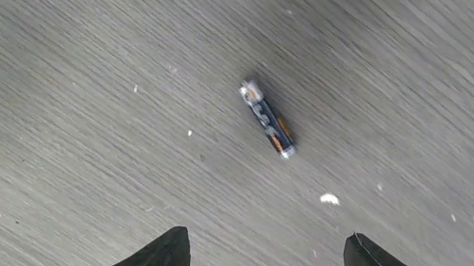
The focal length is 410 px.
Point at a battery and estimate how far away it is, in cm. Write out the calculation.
Pixel: (270, 120)
Edge pixels: (245, 80), (292, 155)
Apparent size = sqrt((292 - 245)**2 + (155 - 80)**2) = 89 px
Actual size ~ 4.3 cm
Distance = focal length * actual size / apparent size = 410 * 4.3 / 89 = 19.8 cm
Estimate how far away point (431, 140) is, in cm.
20.3
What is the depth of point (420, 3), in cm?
17.6
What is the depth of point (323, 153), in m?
0.21
